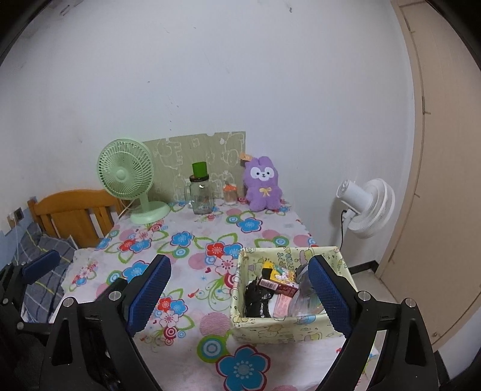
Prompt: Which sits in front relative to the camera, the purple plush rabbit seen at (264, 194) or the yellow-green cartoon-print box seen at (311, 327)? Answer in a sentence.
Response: Of the purple plush rabbit seen at (264, 194) and the yellow-green cartoon-print box seen at (311, 327), the shallower in depth is the yellow-green cartoon-print box.

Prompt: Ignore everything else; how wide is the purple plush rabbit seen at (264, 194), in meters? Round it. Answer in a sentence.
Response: To grasp the purple plush rabbit seen at (264, 194), the gripper must open about 0.12 m.

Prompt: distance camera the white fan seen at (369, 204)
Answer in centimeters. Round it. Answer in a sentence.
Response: The distance from the camera to the white fan seen at (369, 204) is 66 cm.

